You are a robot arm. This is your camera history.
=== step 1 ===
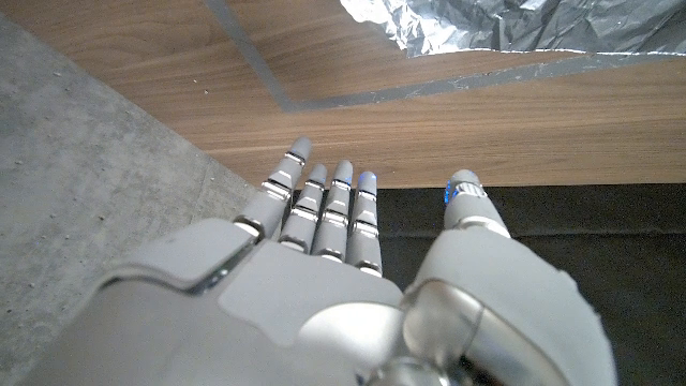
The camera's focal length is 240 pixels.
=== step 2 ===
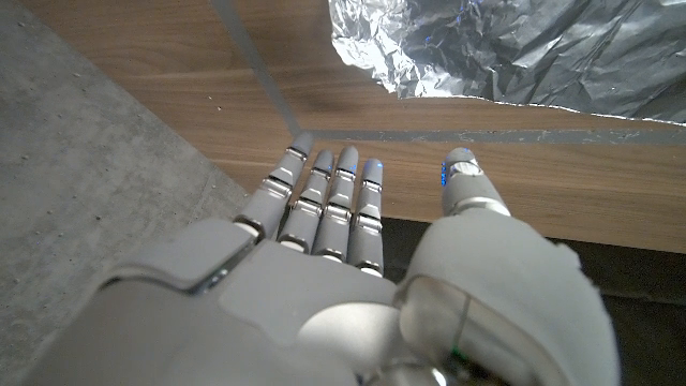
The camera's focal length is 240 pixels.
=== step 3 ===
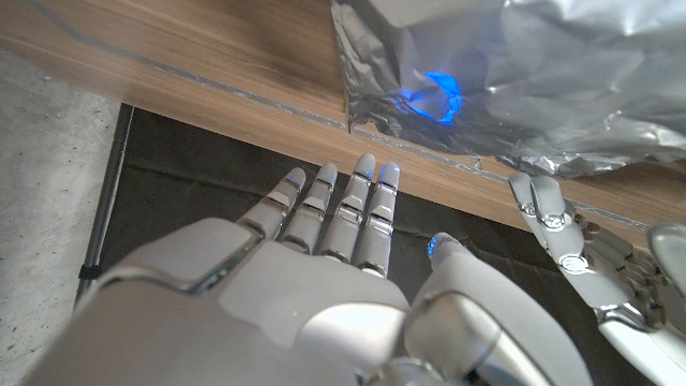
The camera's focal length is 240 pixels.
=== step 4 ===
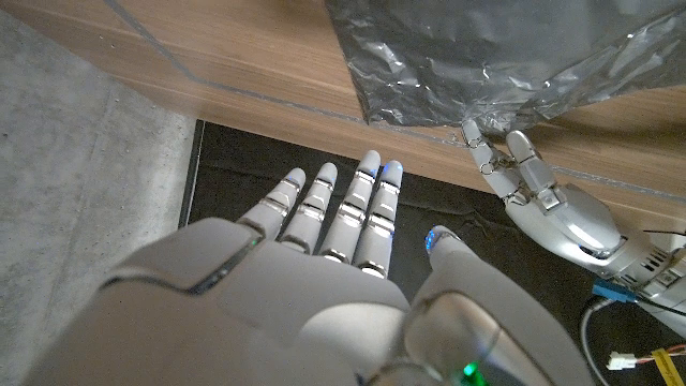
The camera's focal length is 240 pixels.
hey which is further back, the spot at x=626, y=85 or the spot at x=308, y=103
the spot at x=308, y=103

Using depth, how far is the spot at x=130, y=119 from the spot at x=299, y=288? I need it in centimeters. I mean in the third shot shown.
~64.8cm

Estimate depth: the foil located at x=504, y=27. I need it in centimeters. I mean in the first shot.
~19.6cm

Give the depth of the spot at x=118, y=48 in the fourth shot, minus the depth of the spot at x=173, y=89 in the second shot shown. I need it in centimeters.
5.1cm

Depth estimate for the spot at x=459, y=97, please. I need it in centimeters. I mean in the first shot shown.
~26.6cm

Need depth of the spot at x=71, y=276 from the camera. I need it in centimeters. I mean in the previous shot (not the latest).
~49.9cm

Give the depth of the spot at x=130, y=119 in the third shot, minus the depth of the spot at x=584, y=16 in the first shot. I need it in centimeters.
31.6cm

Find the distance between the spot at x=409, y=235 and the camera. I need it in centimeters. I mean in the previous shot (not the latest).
~54.2cm

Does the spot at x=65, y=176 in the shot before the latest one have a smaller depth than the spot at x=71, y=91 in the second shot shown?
no

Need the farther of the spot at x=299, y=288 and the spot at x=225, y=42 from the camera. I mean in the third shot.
the spot at x=225, y=42

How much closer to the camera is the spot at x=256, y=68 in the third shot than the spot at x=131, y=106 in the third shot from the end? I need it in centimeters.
12.9cm

